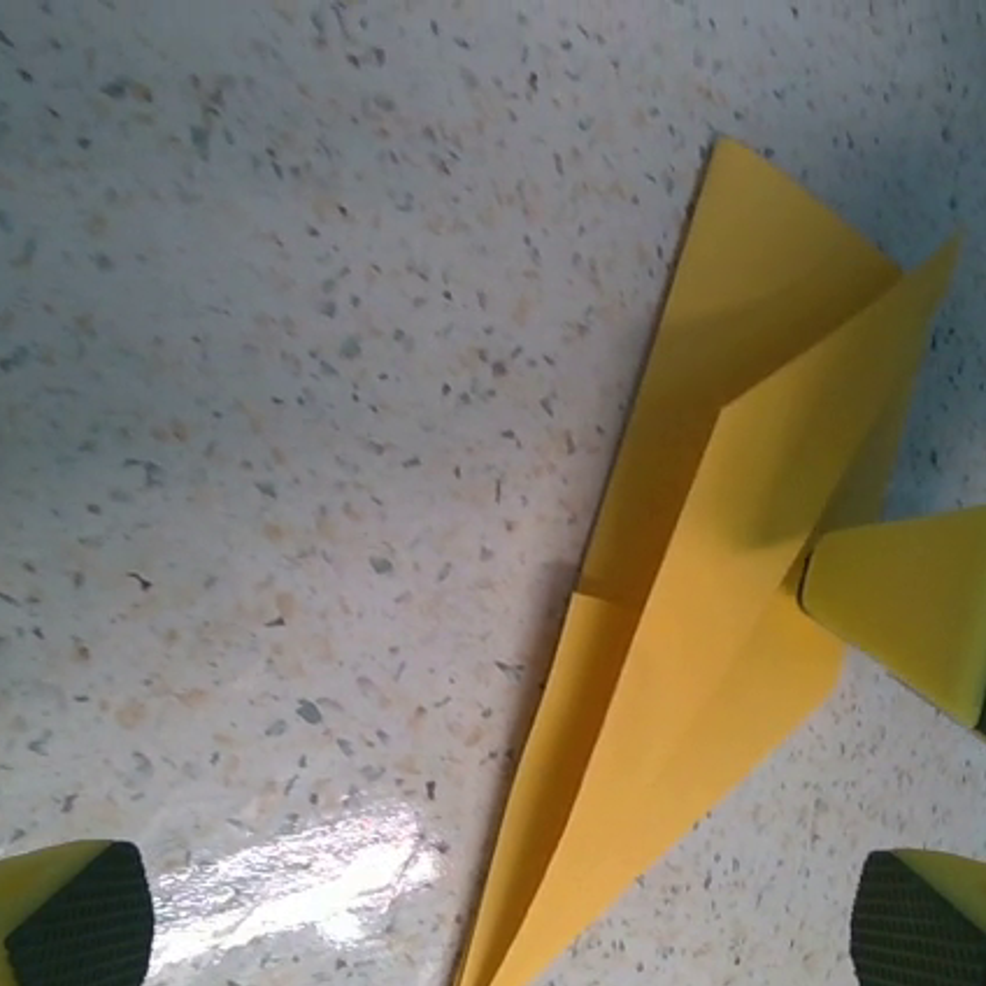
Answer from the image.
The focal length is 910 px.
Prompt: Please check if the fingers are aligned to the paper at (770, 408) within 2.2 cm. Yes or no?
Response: No.

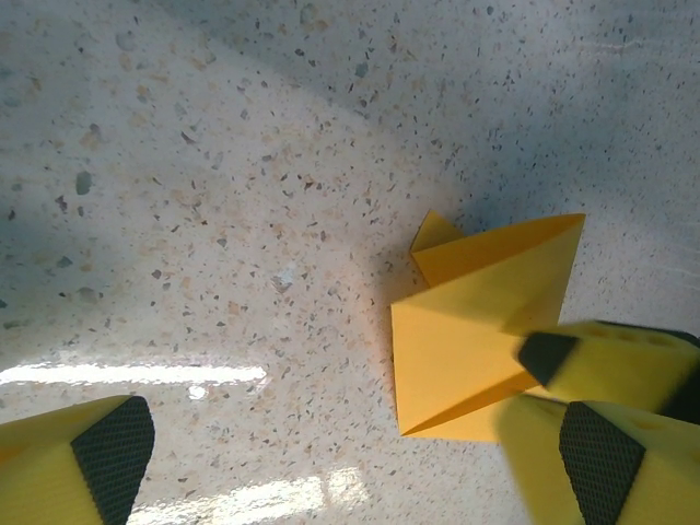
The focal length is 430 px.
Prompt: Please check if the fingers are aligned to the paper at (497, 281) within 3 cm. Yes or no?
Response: No.

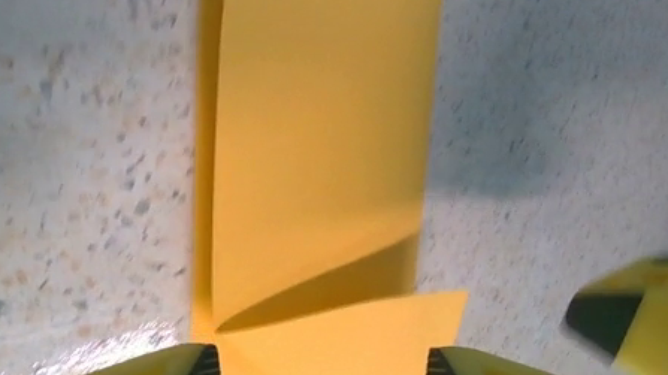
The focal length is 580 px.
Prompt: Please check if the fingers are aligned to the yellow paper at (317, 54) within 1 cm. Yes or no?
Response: No.

